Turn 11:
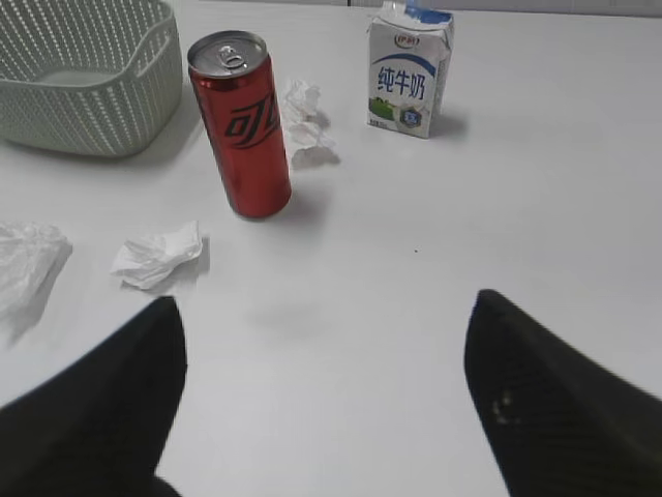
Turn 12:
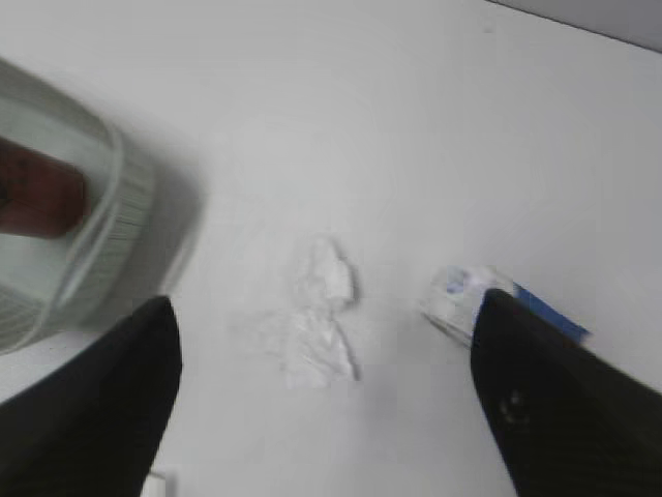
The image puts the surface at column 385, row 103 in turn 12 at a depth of 14.3 in.
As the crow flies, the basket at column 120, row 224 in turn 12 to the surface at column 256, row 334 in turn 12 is 4.6 in.
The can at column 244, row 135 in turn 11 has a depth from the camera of 14.2 in.
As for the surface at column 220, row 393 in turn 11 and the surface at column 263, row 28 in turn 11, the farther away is the surface at column 263, row 28 in turn 11.
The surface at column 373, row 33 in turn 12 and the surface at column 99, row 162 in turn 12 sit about 8.7 in from each other.
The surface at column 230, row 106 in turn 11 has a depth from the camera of 13.4 in.
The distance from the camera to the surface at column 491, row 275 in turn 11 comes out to 15.4 in.
